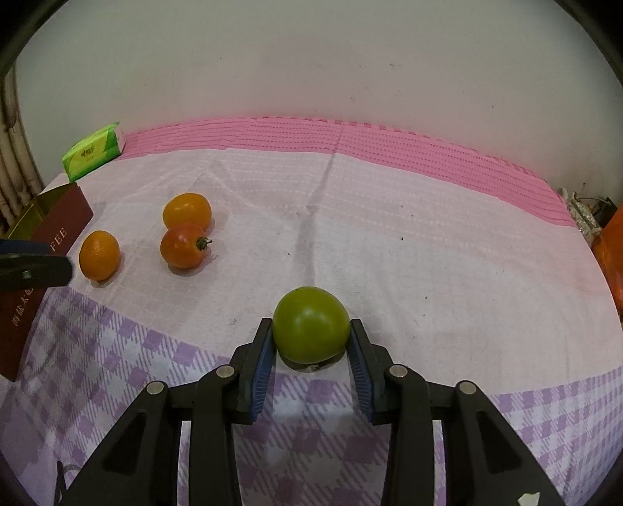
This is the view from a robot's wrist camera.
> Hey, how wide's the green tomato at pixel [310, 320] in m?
roughly 0.035 metres
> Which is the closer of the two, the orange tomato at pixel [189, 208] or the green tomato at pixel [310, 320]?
The green tomato, by the look of it.
